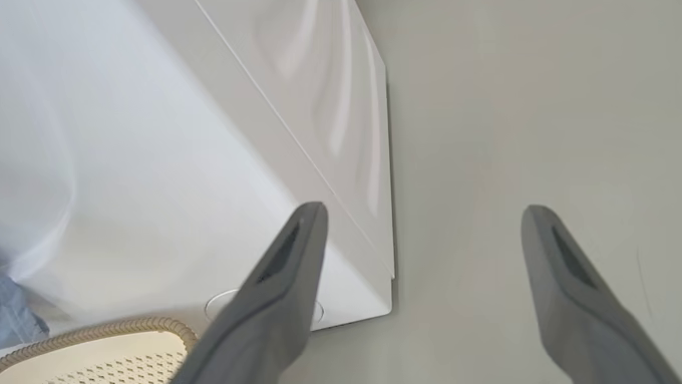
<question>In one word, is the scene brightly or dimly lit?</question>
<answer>Brightly</answer>
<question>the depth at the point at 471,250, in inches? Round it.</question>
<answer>It's roughly 19 in from the lens.</answer>
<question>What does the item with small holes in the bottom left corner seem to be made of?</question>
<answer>It seems to be made of plastic.</answer>
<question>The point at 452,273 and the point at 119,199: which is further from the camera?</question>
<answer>The point at 452,273 is the more distant one.</answer>
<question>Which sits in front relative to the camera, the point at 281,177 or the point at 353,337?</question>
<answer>The point at 281,177, I think.</answer>
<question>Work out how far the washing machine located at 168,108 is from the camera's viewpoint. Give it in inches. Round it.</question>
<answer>The camera is 11 in from the washing machine located at 168,108.</answer>
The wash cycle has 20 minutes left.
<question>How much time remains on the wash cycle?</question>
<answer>The wash cycle has 20 minutes remaining.</answer>
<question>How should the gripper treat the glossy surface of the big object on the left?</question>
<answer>Gently, to avoid scratching it</answer>
